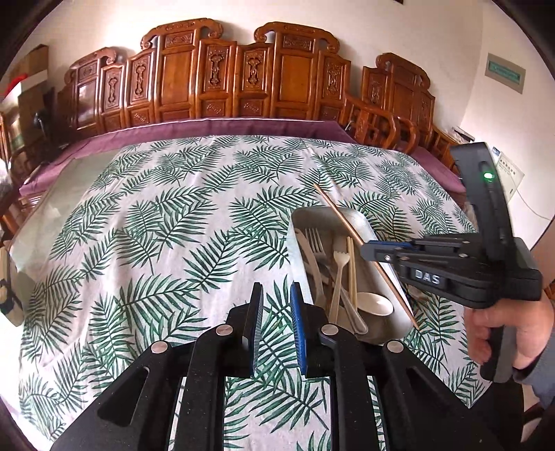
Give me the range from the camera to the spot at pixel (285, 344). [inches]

approx. 8.9 in

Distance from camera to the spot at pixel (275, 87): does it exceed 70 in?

no

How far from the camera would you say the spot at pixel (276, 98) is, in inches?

approx. 42.1 in

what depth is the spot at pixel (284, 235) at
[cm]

approx. 34.2 cm

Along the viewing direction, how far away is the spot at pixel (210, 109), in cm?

approx. 105.1 cm

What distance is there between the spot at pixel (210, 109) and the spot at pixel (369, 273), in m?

approx. 1.220 m

